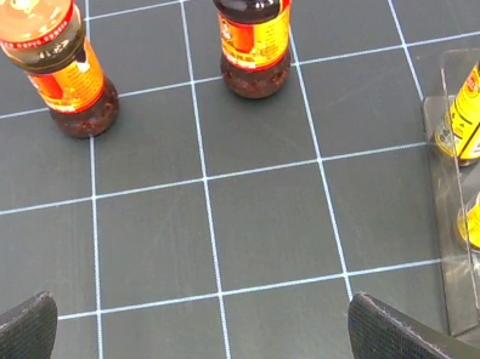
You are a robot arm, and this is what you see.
What is the remaining forward travel for the fingers to reach the red-capped amber jar near column 32, row 11 (centimetres)? Just the number.
=> 26.9
Exercise: find the lateral displacement from the fingertips to the red-capped amber jar near column 32, row 11. (in centimetres) Just the number. Count right as positive.
=> -12.4
